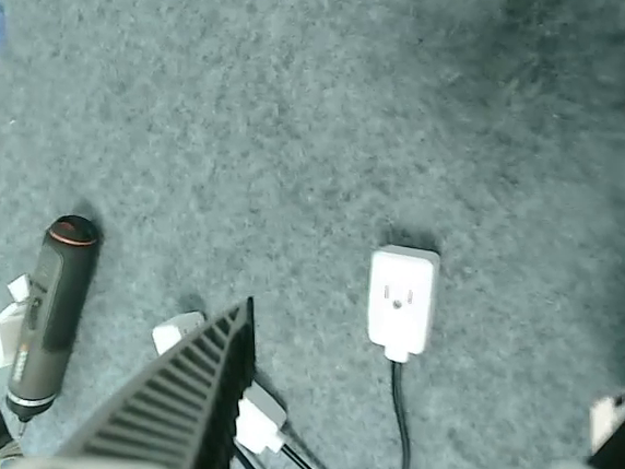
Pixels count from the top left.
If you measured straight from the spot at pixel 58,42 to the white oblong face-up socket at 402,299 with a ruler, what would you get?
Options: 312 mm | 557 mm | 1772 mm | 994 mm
312 mm
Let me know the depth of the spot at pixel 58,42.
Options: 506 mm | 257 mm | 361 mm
361 mm
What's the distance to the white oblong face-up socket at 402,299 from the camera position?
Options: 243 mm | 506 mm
243 mm
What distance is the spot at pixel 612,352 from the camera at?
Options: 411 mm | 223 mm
223 mm
